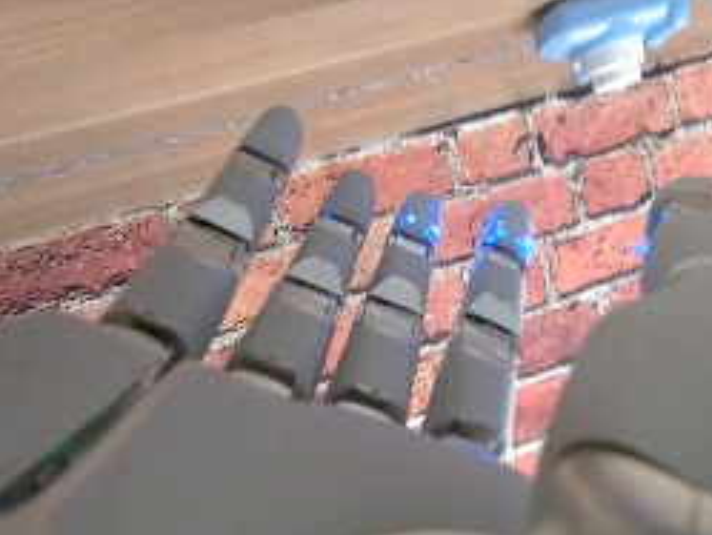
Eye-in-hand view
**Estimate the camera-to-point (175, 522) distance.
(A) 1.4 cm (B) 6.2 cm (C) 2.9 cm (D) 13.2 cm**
(B)

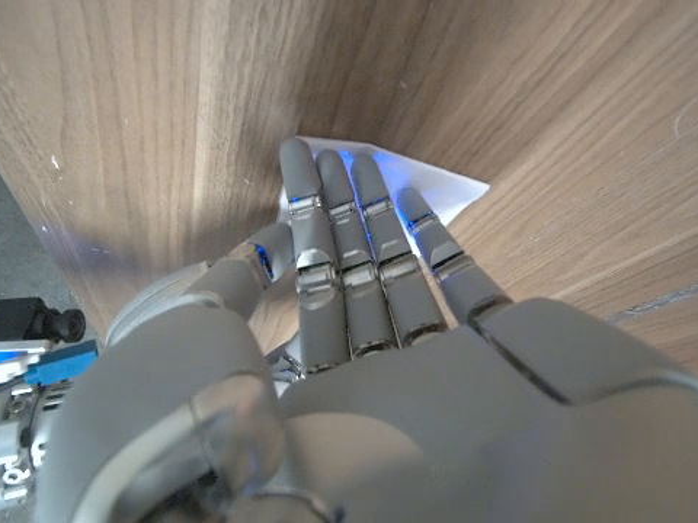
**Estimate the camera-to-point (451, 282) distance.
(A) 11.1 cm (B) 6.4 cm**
(A)

